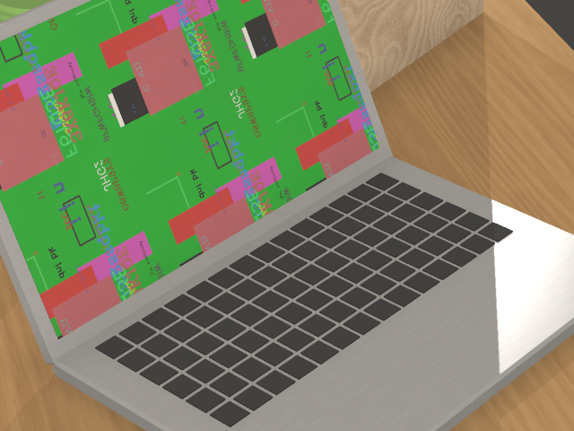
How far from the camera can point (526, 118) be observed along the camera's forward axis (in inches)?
51.32

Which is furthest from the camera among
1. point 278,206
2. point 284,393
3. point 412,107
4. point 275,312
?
point 412,107

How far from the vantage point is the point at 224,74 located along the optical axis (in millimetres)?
1144

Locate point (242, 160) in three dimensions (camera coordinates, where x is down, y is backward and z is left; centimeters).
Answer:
(-3.6, -115.0, 2.9)

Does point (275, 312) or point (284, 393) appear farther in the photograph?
point (275, 312)

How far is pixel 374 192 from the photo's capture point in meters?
1.20

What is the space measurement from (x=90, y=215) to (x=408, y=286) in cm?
20.1

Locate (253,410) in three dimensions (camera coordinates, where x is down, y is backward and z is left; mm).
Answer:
(110, -1004, 19)

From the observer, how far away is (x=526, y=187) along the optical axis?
1.22 metres

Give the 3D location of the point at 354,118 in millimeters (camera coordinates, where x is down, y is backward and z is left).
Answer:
(-66, -1217, -46)

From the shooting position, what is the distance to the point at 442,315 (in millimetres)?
1078

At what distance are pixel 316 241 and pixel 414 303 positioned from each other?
0.09m

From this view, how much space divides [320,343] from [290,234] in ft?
0.39

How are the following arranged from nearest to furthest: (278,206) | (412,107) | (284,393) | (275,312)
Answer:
(284,393), (275,312), (278,206), (412,107)

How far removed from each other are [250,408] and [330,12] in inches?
12.68

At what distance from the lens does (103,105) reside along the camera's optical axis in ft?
3.54

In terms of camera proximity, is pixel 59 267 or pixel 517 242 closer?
pixel 59 267

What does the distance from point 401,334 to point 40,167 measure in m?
0.23

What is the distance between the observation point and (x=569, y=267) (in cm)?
111.9

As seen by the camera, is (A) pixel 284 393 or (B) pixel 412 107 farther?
(B) pixel 412 107

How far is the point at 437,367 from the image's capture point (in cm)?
103.5

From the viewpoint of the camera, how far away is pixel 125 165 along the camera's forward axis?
1.09m

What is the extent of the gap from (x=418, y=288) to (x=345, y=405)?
12.2 centimetres
